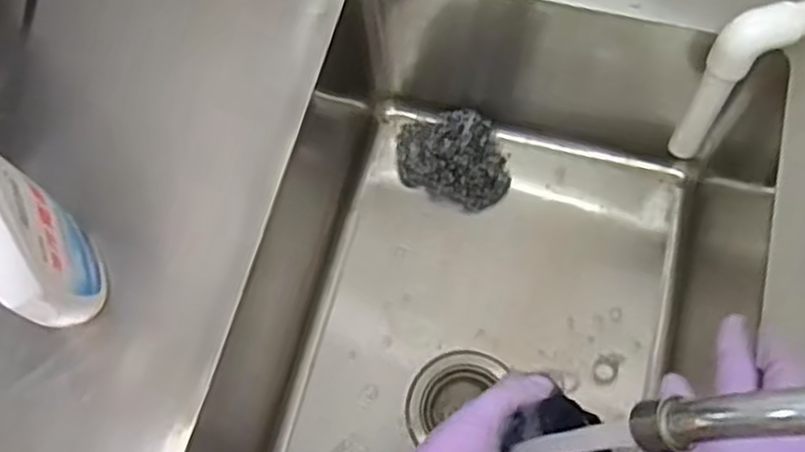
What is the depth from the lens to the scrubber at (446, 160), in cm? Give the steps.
Edge pixels: (396, 160), (507, 160)
True size across the view ≈ 11.8 cm
Size in the image = 507 − 396 = 111 px
Focal length ≈ 770 px
Depth = focal length × true size ÷ size in the image = 770 × 11.8 ÷ 111 = 81.9 cm
